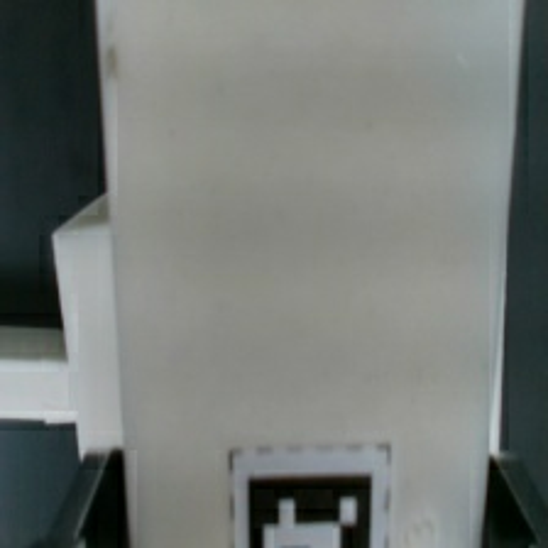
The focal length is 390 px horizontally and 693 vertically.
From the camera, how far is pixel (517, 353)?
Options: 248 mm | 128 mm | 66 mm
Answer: 248 mm
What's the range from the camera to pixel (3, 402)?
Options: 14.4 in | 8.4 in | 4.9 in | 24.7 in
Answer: 8.4 in
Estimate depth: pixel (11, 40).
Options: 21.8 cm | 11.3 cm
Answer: 21.8 cm
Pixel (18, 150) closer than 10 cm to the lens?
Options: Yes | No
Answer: No
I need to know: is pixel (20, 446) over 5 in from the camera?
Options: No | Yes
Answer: Yes
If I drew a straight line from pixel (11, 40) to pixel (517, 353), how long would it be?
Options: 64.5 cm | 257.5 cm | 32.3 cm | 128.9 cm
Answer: 32.3 cm
